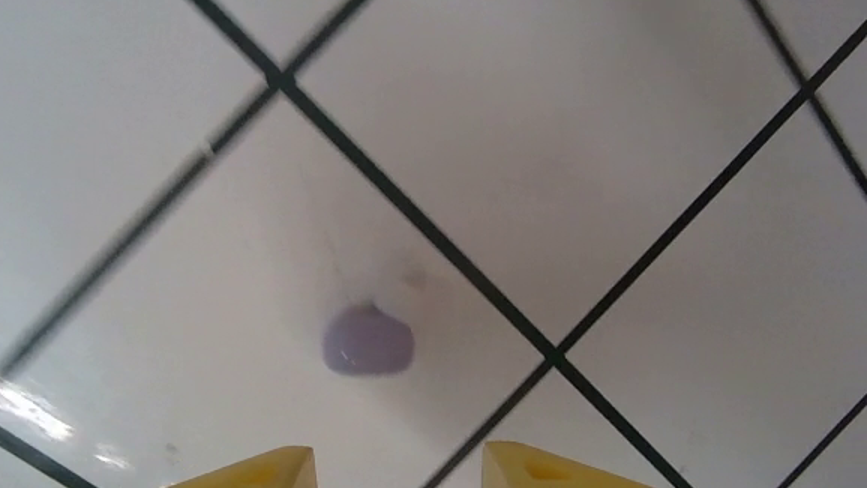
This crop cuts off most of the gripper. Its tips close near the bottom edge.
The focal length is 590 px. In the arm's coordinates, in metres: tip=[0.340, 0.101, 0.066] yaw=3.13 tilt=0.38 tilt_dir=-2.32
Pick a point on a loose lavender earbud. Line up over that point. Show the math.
Loose lavender earbud: pixel (369, 338)
Where the gripper would land: (339, 358)
Error right in the picture ≈ 0.008 m
Error up in the picture ≈ 0.005 m
Picture right, in the arm's axes = (cos(yaw), sin(yaw)) = (cos(3.13), sin(3.13)) = (-1.000, 0.012)
Picture up, in the arm's axes = (-sin(yaw), cos(yaw)) = (-0.012, -1.000)
Move = error right · picture right + error up · picture up = 0.008 · (-1.000, 0.012) + 0.005 · (-0.012, -1.000) = (-0.008, -0.005) m
New position = tip + move = (0.340, 0.101) + (-0.008, -0.005) = (0.332, 0.096) m
Length of the move = √((-0.008)² + (-0.005)²) = 0.009 m
Lined up already (within 0.02 m)? 0.009 < 0.02, so yes
